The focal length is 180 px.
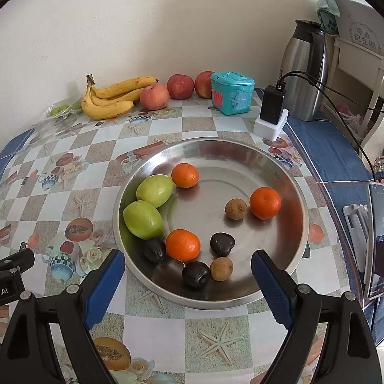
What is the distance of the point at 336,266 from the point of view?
16.7 cm

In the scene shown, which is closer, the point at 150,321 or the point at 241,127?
the point at 150,321

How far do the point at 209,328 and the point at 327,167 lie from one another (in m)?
0.331

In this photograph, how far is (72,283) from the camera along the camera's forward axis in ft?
0.570

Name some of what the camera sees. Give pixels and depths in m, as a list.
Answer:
- steel plate (290,183): 0.215 m

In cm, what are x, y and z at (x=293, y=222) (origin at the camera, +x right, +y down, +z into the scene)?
(12.4, 3.5, 19.3)

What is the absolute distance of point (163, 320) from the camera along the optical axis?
0.152 m

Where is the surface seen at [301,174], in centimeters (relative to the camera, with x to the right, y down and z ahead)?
(18.4, -3.2, 26.4)

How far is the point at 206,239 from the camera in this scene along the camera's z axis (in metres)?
0.209

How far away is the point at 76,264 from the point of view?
189 mm

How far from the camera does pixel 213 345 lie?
0.131 m

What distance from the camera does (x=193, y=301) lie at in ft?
0.454

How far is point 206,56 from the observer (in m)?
0.421

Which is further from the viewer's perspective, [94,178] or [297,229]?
[94,178]

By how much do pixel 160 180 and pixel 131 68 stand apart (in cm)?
44.0

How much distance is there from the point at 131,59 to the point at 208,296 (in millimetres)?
593

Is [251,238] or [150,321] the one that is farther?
[251,238]

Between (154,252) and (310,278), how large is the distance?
7.40 inches
